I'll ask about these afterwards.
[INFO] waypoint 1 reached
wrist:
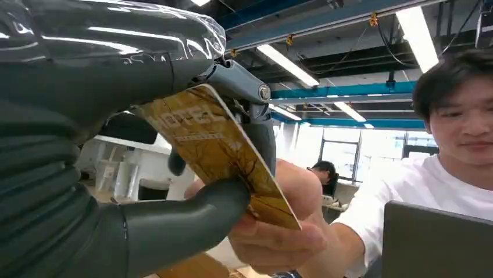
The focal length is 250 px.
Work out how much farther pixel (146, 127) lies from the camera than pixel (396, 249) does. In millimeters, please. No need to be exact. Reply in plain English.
Looks like 886 millimetres.
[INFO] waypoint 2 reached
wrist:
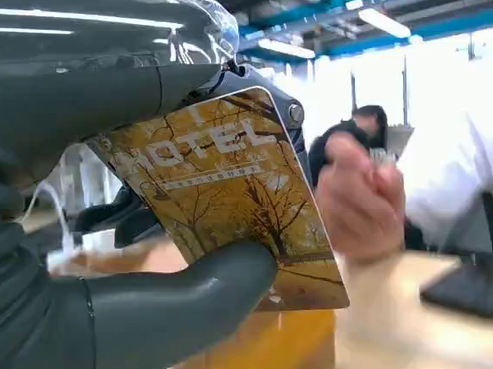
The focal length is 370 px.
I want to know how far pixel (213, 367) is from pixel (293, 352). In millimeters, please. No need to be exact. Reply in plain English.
About 69 millimetres.
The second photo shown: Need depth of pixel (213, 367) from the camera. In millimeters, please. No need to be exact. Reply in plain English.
Roughly 208 millimetres from the viewpoint.
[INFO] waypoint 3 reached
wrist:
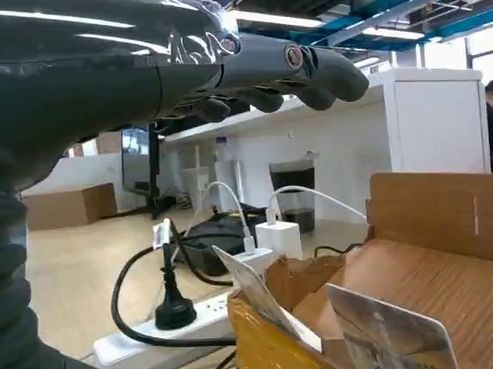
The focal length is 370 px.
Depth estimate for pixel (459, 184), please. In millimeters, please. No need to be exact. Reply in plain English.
Roughly 253 millimetres from the viewpoint.
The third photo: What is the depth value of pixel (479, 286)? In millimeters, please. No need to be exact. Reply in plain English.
Its depth is about 226 millimetres.
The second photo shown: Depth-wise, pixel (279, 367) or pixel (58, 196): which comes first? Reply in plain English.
That's pixel (279, 367).
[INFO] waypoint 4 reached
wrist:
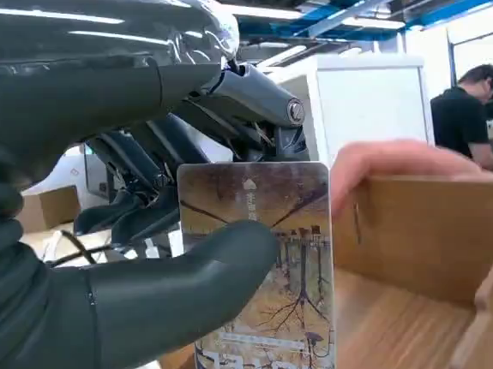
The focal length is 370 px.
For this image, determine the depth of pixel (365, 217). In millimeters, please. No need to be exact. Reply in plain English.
It's roughly 212 millimetres from the lens.
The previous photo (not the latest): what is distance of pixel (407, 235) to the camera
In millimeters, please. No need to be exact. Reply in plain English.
About 298 millimetres from the camera.
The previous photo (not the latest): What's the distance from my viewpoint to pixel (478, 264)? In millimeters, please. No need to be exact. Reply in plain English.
It's 244 millimetres away.
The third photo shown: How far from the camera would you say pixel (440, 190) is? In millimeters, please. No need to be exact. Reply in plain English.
It's about 266 millimetres away.
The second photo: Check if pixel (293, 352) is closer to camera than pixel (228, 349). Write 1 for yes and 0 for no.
0
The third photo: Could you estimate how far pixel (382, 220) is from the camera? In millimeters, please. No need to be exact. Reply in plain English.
The depth is 317 millimetres.
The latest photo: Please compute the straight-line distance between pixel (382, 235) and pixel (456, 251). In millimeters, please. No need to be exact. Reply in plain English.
43 millimetres
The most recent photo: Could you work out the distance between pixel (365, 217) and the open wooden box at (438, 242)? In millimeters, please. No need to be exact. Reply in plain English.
Estimated: 45 millimetres.
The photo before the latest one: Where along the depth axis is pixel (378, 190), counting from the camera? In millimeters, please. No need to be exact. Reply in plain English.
It's about 317 millimetres away.
